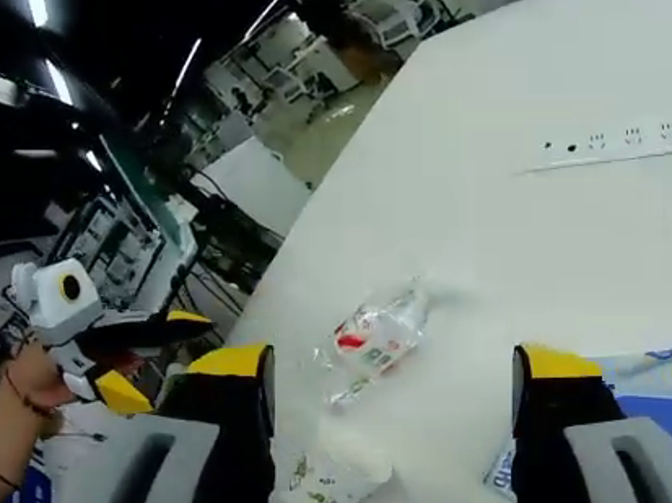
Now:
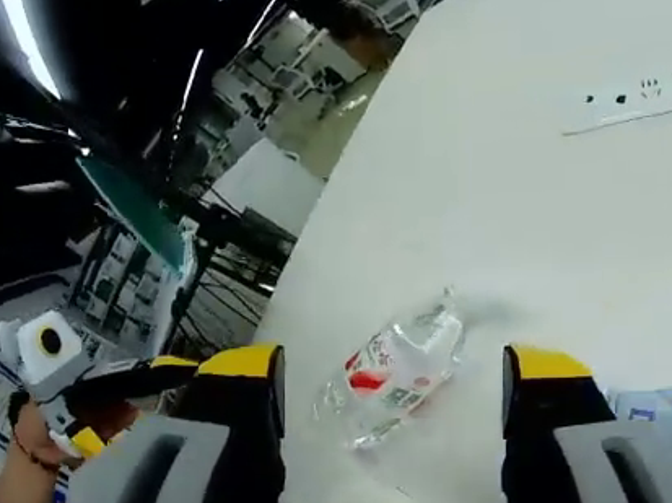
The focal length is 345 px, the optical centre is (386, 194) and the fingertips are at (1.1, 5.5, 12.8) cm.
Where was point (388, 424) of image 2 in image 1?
[362, 382]
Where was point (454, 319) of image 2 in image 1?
[420, 301]
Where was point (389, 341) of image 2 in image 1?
[371, 311]
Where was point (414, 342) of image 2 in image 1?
[390, 314]
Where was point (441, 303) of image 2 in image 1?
[411, 288]
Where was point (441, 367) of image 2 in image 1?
[408, 337]
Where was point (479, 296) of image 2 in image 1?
[441, 286]
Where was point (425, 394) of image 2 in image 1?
[395, 358]
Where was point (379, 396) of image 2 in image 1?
[360, 353]
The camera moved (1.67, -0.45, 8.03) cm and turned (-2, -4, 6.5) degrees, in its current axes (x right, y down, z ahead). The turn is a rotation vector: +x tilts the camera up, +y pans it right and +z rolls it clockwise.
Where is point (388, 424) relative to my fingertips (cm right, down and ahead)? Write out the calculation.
Same point in image 1: (362, 382)
Lens distortion: too large to triangulate
Depth by eye ~ 21.4 cm
Right of the camera ~ 0.1 cm
Down from the camera ~ 17.1 cm
From the fingertips = (right, down, depth) - fingertips = (0.1, 17.1, 21.4) - (1.1, 5.5, 12.8) = (-1.0, 11.6, 8.6) cm
Between the fingers? no
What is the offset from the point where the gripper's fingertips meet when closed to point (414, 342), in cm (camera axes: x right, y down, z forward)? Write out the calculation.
Same point in image 1: (390, 314)
Lens distortion: too large to triangulate
Depth by eye ~ 20.4 cm
Right of the camera ~ 1.8 cm
Down from the camera ~ 9.5 cm
From the fingertips = (right, down, depth) - fingertips = (1.8, 9.5, 20.4) - (1.1, 5.5, 12.8) = (0.7, 4.0, 7.6) cm
Between the fingers? no
